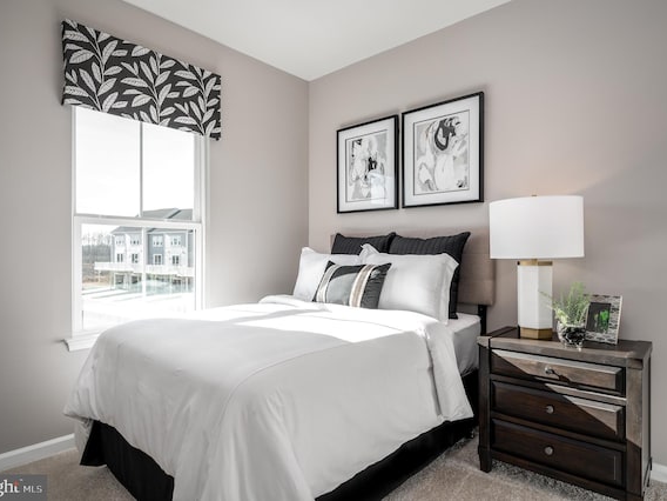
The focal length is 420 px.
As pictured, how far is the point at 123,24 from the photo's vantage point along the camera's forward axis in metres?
2.71

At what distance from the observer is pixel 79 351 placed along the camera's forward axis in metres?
2.54

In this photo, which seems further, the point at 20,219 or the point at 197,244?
the point at 197,244

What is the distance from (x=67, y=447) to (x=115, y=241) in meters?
1.24

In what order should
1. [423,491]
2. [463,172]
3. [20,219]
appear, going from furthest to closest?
[463,172] > [20,219] > [423,491]

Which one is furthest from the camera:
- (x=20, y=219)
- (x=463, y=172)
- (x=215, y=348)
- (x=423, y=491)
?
(x=463, y=172)

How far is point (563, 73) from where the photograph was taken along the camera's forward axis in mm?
2437

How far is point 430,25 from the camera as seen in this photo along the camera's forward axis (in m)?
2.95

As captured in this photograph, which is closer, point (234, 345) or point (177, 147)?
point (234, 345)

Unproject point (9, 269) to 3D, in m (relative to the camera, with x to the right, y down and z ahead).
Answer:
(-1.73, 0.10, 2.29)

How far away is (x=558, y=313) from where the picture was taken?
2.02 m

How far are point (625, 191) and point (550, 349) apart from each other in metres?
0.99

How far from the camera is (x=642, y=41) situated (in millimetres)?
2160

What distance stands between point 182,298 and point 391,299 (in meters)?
1.60

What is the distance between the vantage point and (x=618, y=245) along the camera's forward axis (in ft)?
7.31

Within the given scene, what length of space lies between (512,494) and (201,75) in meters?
3.22

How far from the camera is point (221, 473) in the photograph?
1.21 meters

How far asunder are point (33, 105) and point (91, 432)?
70.4 inches

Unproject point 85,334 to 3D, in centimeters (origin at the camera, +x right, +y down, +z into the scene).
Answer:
(-150, 51, 257)

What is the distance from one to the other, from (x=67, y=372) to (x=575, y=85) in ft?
11.1

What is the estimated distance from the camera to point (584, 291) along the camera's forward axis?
2.34 meters

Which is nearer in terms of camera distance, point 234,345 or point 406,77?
point 234,345

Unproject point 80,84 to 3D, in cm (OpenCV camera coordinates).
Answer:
(-148, -97, 250)
